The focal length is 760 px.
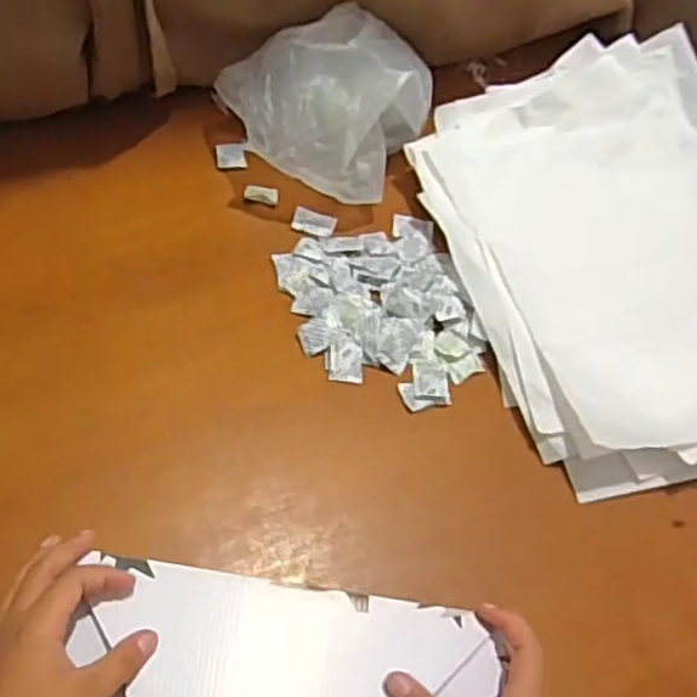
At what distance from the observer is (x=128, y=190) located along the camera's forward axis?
0.763 m

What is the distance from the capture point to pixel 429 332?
0.703m

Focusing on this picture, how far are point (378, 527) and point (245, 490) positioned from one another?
4.35 inches

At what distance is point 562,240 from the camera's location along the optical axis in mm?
774

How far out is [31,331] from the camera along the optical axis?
0.652m

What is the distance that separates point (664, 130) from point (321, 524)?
1.694 feet

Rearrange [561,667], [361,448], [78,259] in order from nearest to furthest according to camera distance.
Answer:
[561,667] → [361,448] → [78,259]

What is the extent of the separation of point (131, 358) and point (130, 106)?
1.006 ft

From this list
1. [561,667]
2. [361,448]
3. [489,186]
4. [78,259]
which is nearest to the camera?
[561,667]

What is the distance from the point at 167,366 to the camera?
66.3cm

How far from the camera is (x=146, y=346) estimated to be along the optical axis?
67.3 centimetres

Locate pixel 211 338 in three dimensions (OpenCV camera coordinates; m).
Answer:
(-0.126, -0.008, 0.682)

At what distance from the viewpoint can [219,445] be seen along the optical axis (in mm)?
623

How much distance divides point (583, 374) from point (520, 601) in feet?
0.657

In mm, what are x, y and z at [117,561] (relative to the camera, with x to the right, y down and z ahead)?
(-142, 130, 442)

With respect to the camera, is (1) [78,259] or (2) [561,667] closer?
(2) [561,667]

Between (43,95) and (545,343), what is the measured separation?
20.54 inches

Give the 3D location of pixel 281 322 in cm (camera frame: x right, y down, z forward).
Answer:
(-6.3, -2.2, 69.6)

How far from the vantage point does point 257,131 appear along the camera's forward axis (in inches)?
28.34

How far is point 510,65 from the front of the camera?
94.5cm

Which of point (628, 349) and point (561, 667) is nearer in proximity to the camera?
point (561, 667)

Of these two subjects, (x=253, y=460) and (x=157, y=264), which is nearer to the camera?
(x=253, y=460)

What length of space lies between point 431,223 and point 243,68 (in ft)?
0.772
